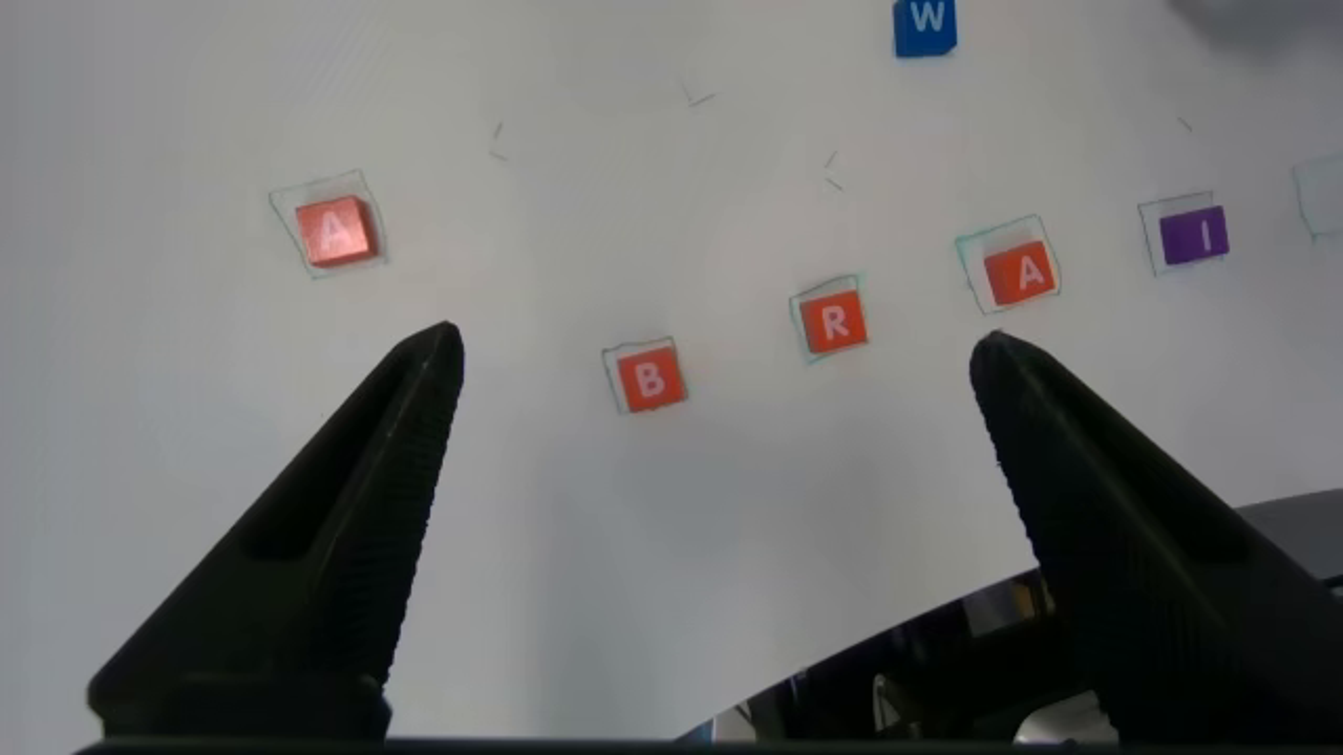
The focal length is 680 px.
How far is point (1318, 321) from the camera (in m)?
0.435
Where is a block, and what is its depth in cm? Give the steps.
Pixel: (915, 38)
Edges: (894, 29), (955, 29)
Apparent size = 955 − 894 = 61 px
Real size ≈ 3.5 cm
Distance from the camera = focal length × real size ÷ apparent size = 680 × 3.5 ÷ 61 = 39.0 cm
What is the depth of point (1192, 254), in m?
0.406
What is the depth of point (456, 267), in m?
0.360
